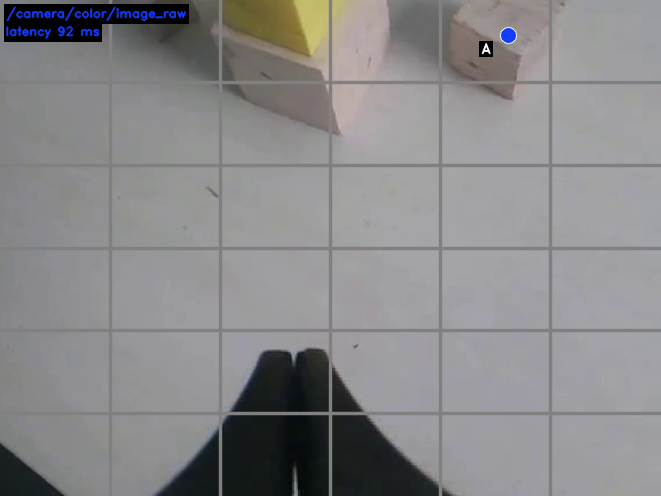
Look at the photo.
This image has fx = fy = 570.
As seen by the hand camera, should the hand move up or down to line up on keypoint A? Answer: up
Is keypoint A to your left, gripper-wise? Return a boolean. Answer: false
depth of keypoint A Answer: around 13.4 inches
